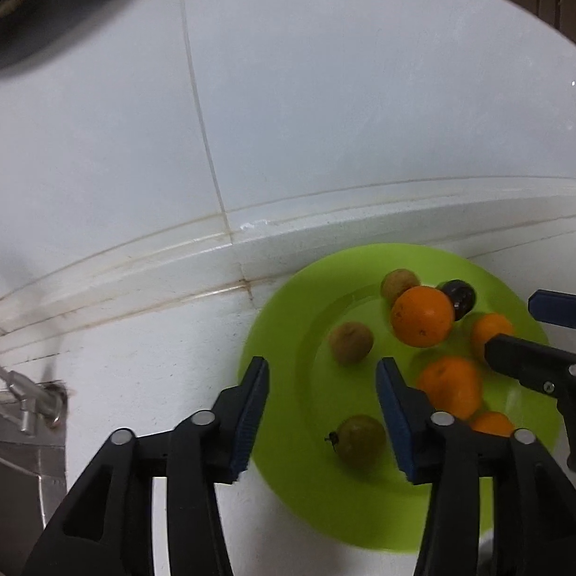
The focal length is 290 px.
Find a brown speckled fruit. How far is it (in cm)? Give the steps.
Pixel: (350, 341)
Edges: (331, 349), (372, 335)
Apparent size = sqrt((372 - 331)^2 + (349 - 335)^2) = 43 px
True size ≈ 2.7 cm
Distance = focal length * true size / apparent size = 290 * 2.7 / 43 = 18.2 cm
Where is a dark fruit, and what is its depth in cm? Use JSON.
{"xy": [462, 295], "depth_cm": 18.3}
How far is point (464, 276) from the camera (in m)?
0.211
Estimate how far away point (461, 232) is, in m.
0.264
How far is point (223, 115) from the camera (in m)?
0.143
